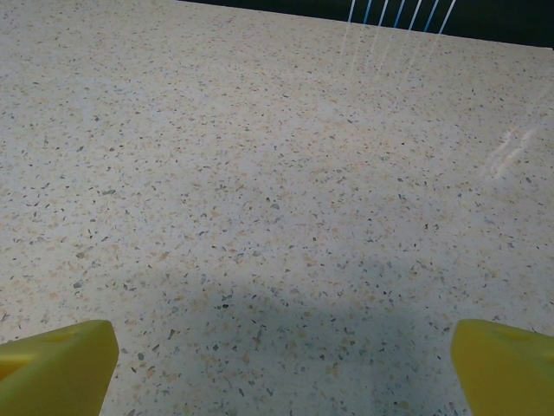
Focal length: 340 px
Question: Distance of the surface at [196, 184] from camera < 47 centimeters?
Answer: yep

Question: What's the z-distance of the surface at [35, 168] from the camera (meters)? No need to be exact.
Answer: roughly 0.21 meters

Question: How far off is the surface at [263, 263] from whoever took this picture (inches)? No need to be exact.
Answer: roughly 7 inches

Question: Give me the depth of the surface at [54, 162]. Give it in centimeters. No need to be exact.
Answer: roughly 22 centimeters

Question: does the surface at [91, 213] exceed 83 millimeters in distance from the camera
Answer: yep

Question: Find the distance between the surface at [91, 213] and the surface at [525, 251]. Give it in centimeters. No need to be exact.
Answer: roughly 26 centimeters

